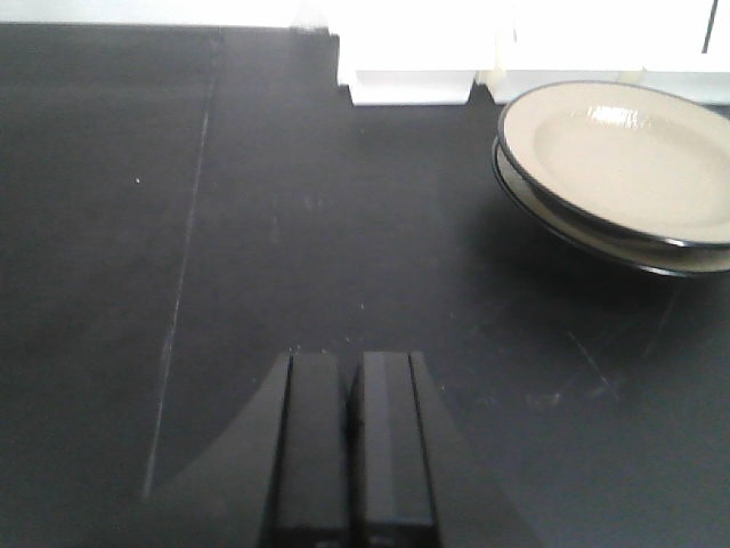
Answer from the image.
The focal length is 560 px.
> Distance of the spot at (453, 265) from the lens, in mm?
444 millimeters
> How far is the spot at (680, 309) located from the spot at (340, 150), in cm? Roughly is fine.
32 centimeters
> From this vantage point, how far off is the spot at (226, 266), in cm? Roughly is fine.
43 centimeters
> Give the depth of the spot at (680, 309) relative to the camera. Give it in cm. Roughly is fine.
42 centimeters
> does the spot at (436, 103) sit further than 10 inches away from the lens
yes
